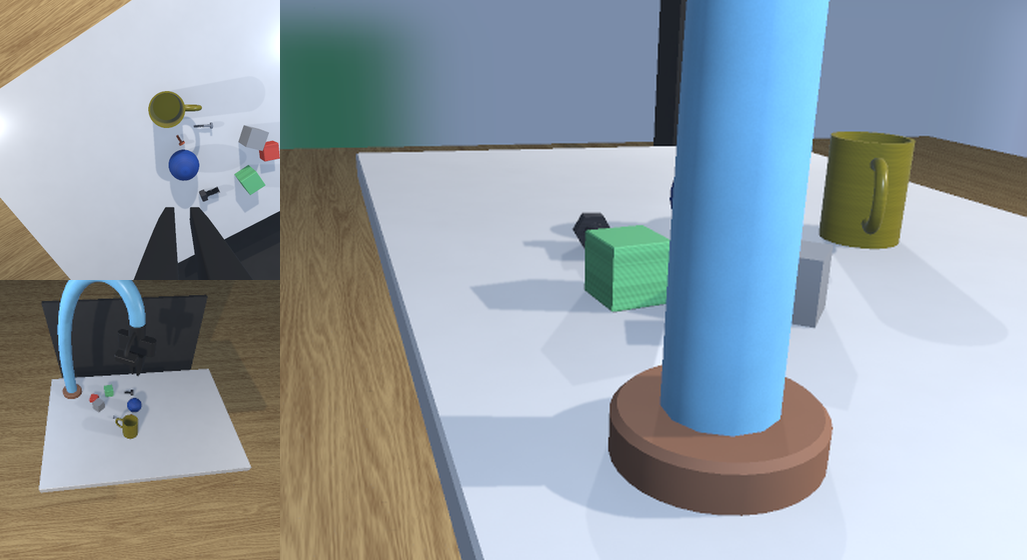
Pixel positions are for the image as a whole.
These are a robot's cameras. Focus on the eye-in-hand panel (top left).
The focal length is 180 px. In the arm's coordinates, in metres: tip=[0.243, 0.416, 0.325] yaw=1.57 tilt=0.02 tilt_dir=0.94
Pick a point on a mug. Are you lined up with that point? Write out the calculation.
Mug: at (168, 109)
Spot straight below the gripper: (171, 138)
Error right in the picture ≈ -0.005 m
Error up in the picture ≈ 0.067 m
Picture right, in the arm's axes = (cos(yaw), sin(yaw)) = (cos(1.57), sin(1.57)) = (0.001, 1.000)
Picture up, in the arm's axes = (-sin(yaw), cos(yaw)) = (-1.000, 0.001)
Move = error right × picture right + error up × picture up = -0.005 × (0.001, 1.000) + 0.067 × (-1.000, 0.001) = (-0.067, -0.005) m
Target = tip + move = (0.243, 0.416) + (-0.067, -0.005) = (0.176, 0.411) m
Length of the move = √((-0.067)² + (-0.005)²) = 0.067 m
Lined up (within 0.02 m)? 0.067 ≥ 0.02, so no
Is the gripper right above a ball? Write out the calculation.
Ball: at (183, 165)
Spot straight below the gripper: (171, 138)
Error right in the picture ≈ 0.023 m
Error up in the picture ≈ -0.040 m
Picture right, in the arm's axes = (cos(yaw), sin(yaw)) = (cos(1.57), sin(1.57)) = (0.001, 1.000)
Picture up, in the arm's axes = (-sin(yaw), cos(yaw)) = (-1.000, 0.001)
Move = error right × picture right + error up × picture up = 0.023 × (0.001, 1.000) + (-0.040) × (-1.000, 0.001) = (0.040, 0.023) m
Target = tip + move = (0.243, 0.416) + (0.040, 0.023) = (0.283, 0.439) m
Length of the move = √(0.040² + 0.023²) = 0.046 m
Lined up (within 0.02 m)? 0.046 ≥ 0.02, so no
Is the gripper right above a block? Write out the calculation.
Block: at (253, 138)
Spot straight below the gripper: (171, 138)
Error right in the picture ≈ 0.170 m
Error up in the picture ≈ 0.009 m
Picture right, in the arm's axes = (cos(yaw), sin(yaw)) = (cos(1.57), sin(1.57)) = (0.001, 1.000)
Picture up, in the arm's axes = (-sin(yaw), cos(yaw)) = (-1.000, 0.001)
Move = error right × picture right + error up × picture up = 0.170 × (0.001, 1.000) + 0.009 × (-1.000, 0.001) = (-0.009, 0.170) m
Target = tip + move = (0.243, 0.416) + (-0.009, 0.170) = (0.234, 0.586) m
Length of the move = √((-0.009)² + 0.170²) = 0.170 m
Lined up (within 0.02 m)? 0.170 ≥ 0.02, so no
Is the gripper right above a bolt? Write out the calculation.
Bolt: at (180, 140)
Spot straight below the gripper: (171, 138)
Error right in the picture ≈ 0.020 m
Error up in the picture ≈ -0.003 m
Picture right, in the arm's axes = (cos(yaw), sin(yaw)) = (cos(1.57), sin(1.57)) = (0.001, 1.000)
Picture up, in the arm's axes = (-sin(yaw), cos(yaw)) = (-1.000, 0.001)
Move = error right × picture right + error up × picture up = 0.020 × (0.001, 1.000) + (-0.003) × (-1.000, 0.001) = (0.003, 0.020) m
Target = tip + move = (0.243, 0.416) + (0.003, 0.020) = (0.246, 0.436) m
Length of the move = √(0.003² + 0.020²) = 0.02022 m
Lined up (within 0.02 m)? 0.02022 ≥ 0.02, so no
